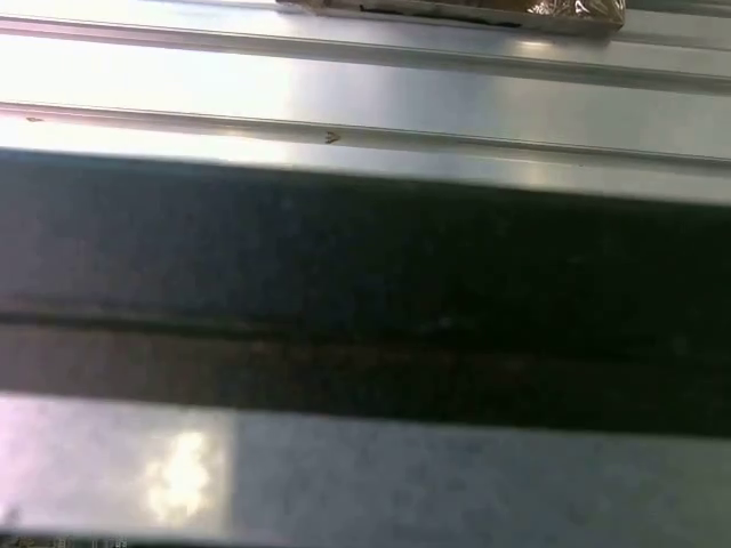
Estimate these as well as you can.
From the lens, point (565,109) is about 20.8 cm away.
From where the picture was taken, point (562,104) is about 20.8 cm away.
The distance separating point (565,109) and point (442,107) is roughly 5.8 cm.
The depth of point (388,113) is 20.6 cm.
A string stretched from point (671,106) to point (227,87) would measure 20.5 cm.
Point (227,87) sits 20.4 cm from the camera.
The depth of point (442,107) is 20.7 cm.
